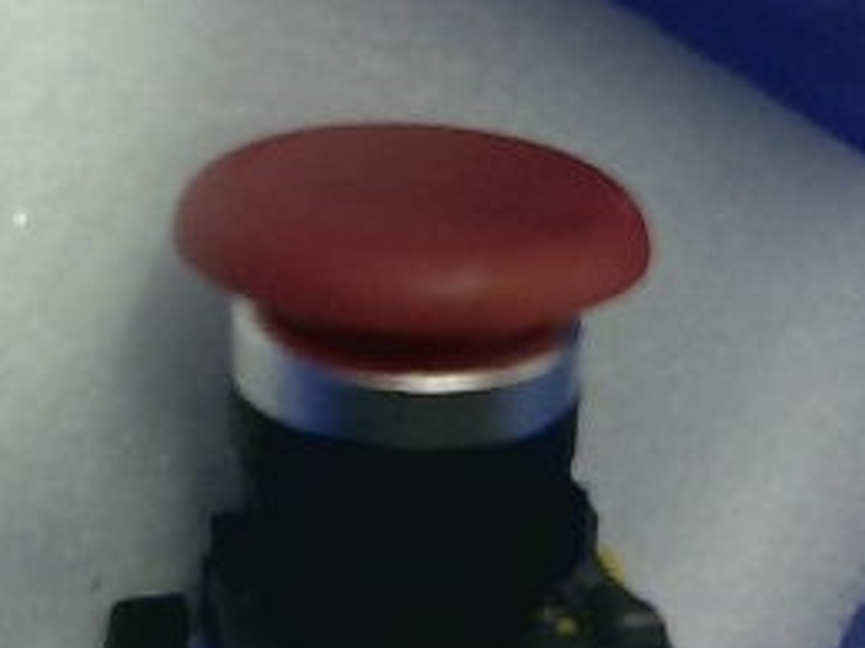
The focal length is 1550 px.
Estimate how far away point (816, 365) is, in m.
0.16
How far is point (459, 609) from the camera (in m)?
0.12
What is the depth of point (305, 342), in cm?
12.4
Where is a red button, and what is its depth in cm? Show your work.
Pixel: (389, 242)
Edges: (178, 245), (646, 245)
Size in the image = 646 - 178 = 468 px
Physical size ≈ 3.9 cm
Distance = focal length · physical size / size in the image = 1550 · 3.9 / 468 = 12.9 cm
